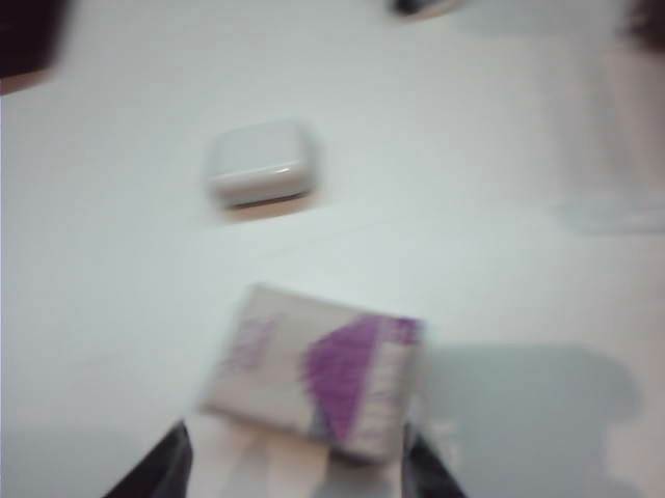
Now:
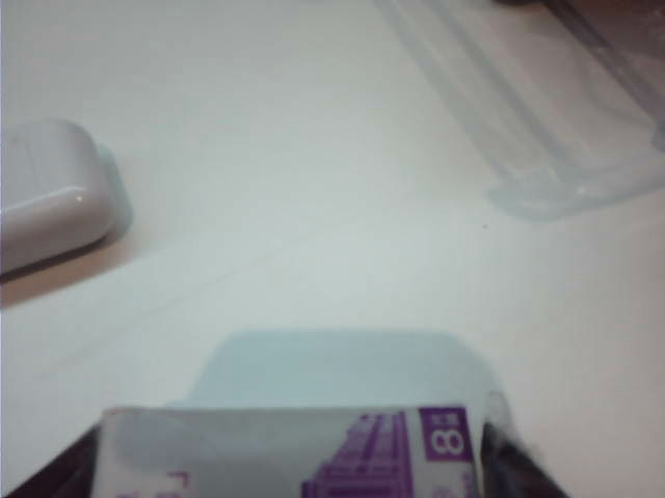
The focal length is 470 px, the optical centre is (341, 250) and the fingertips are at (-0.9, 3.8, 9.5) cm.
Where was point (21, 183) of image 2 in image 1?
[263, 156]
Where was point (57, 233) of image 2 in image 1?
[277, 187]
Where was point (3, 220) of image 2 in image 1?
[249, 176]
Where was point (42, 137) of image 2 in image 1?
[278, 131]
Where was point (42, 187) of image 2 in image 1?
[273, 160]
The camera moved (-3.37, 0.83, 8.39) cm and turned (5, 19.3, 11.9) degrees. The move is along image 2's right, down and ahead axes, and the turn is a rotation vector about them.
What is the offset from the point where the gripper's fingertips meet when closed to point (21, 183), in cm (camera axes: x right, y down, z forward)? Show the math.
Same point in image 1: (263, 156)
Lens distortion: small
With the camera's turn undone = (263, 156) rotated by (-5, -19.3, -11.9) degrees = (70, 227)
Shift in x = 70 - 21 = 49 px
Pixels from centre = 70 - 341 = -271 px
Depth = (focal length × move right - pixels from centre × move ahead) / shift = (470 × (-3.37) - (-271) × 8.39) / 49 = (-1583.9 - (-2273.69)) / 49 = 689.79 / 49 = 14.1 cm
Right of the camera = (x - centre x) × depth / focal length = (21 - 341) × 14.1 / 470 = -9.6 cm
Down from the camera = (y - centre y) × depth / focal length = (183 - 250) × 14.1 / 470 = -2.0 cm
Offset = (right, down, depth) - fingertips = (-9.6, -2.0, 14.1) - (-0.9, 3.8, 9.5) = (-8.7, -5.8, 4.6) cm
Between the fingers? no
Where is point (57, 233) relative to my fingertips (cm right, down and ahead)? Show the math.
Same point in image 1: (277, 187)
Lens distortion: small
With the camera's turn undone = (277, 187) rotated by (-5, -19.3, -11.9) degrees = (94, 257)
Shift in x = 94 - 57 = 37 px
Pixels from centre = 94 - 341 = -247 px
Depth = (focal length × move right - pixels from centre × move ahead) / shift = (470 × (-3.37) - (-247) × 8.39) / 37 = (-1583.9 - (-2072.33)) / 37 = 488.43 / 37 = 13.2 cm
Right of the camera = (x - centre x) × depth / focal length = (57 - 341) × 13.2 / 470 = -8.0 cm
Down from the camera = (y - centre y) × depth / focal length = (233 - 250) × 13.2 / 470 = -0.5 cm
Offset = (right, down, depth) - fingertips = (-8.0, -0.5, 13.2) - (-0.9, 3.8, 9.5) = (-7.1, -4.3, 3.7) cm
Between the fingers? no
